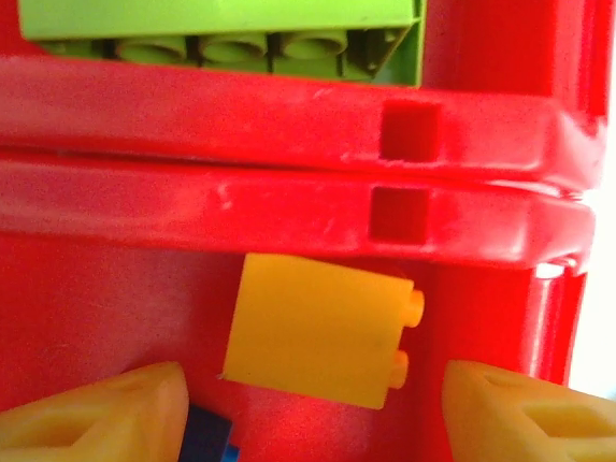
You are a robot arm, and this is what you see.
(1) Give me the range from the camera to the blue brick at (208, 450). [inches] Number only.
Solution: 4.7
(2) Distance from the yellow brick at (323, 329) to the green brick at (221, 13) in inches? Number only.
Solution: 2.3
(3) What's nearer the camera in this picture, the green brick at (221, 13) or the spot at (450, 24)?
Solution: green brick at (221, 13)
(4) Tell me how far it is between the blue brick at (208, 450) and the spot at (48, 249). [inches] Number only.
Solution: 2.9
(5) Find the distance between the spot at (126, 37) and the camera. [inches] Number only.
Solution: 2.7
